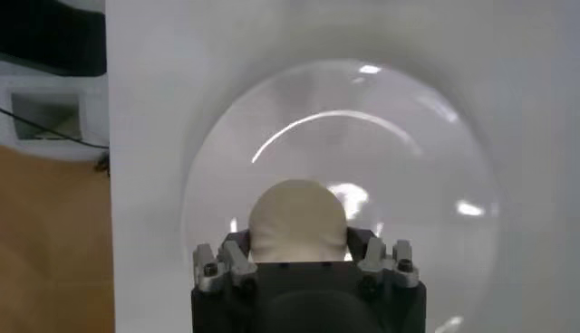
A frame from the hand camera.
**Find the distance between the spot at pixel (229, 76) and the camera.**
approximately 31.9 centimetres

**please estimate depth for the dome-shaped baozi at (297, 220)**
approximately 23.0 centimetres

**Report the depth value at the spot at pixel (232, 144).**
approximately 30.0 centimetres

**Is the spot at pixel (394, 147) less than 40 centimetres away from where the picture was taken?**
yes

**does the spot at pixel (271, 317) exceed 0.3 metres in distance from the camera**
no

